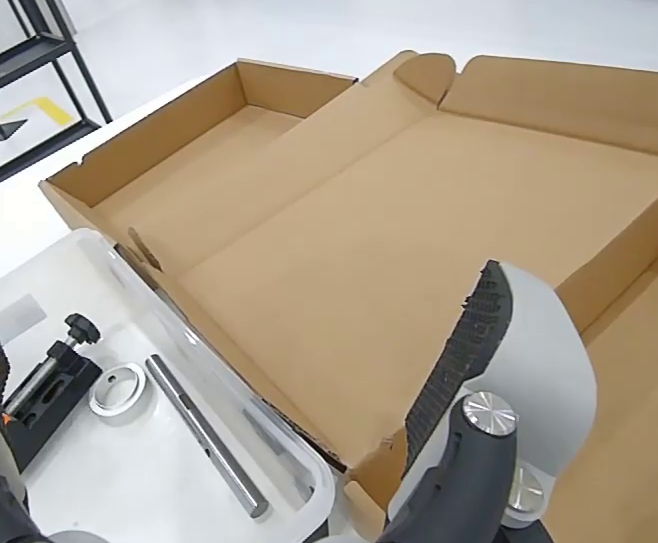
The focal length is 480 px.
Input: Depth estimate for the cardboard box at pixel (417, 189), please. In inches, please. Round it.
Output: Its depth is about 16 in.
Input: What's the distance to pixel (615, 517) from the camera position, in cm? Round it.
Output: Around 27 cm.
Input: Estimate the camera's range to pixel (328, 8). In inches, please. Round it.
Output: Roughly 111 in from the viewpoint.
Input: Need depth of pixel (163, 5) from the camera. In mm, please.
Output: That's 3764 mm.
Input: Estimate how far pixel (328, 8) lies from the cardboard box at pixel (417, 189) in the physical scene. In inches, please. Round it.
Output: Roughly 112 in in a straight line.
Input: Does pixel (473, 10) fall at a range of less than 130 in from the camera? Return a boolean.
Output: true
